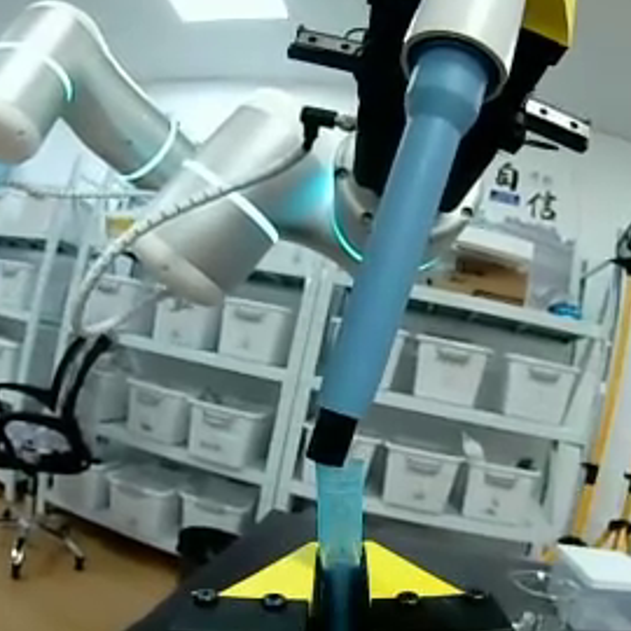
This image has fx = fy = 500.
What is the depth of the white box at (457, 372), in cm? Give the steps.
True size ≈ 25.9 cm
Opposite edges: (416, 364), (482, 378)
Apparent size = √((482 − 416)² + (378 − 364)²) = 67 px
Depth = focal length × true size ÷ apparent size = 500 × 25.9 ÷ 67 = 193.3 cm
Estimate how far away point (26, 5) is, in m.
1.845
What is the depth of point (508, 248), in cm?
191.1
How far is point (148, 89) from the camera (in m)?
2.684
